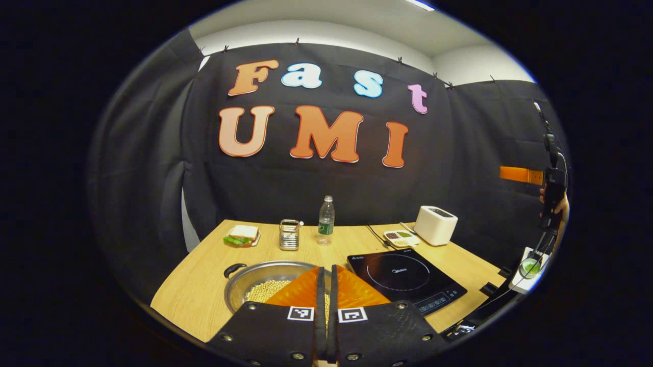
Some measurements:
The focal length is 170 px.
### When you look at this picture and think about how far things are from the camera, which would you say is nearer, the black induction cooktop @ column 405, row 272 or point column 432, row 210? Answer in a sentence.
From the camera's viewpoint, the closer of the black induction cooktop @ column 405, row 272 and point column 432, row 210 is the black induction cooktop @ column 405, row 272.

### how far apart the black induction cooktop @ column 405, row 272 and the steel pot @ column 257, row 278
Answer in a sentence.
The estimated distance from the steel pot @ column 257, row 278 to the black induction cooktop @ column 405, row 272 is 412 millimeters.

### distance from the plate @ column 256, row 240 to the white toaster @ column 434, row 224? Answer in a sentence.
The segment joining the plate @ column 256, row 240 and the white toaster @ column 434, row 224 has a length of 754 millimeters.

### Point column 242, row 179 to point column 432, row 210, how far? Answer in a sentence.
The 3D distance between point column 242, row 179 and point column 432, row 210 comes to 992 millimeters.

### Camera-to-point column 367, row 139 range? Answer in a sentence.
The z-distance from the camera to point column 367, row 139 is 829 millimeters.

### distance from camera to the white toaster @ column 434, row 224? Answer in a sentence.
The white toaster @ column 434, row 224 has a depth from the camera of 581 millimeters.

